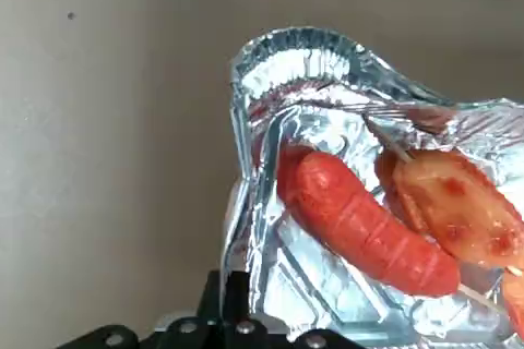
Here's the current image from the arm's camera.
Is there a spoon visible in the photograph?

No, there is no spoon visible in the photograph.

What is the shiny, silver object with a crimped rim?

It is an aluminum foil pan.

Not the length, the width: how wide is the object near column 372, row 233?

2.9 centimetres

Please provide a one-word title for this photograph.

Skewers

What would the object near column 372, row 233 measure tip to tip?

9.6 centimetres

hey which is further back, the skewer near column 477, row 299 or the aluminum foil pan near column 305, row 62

the skewer

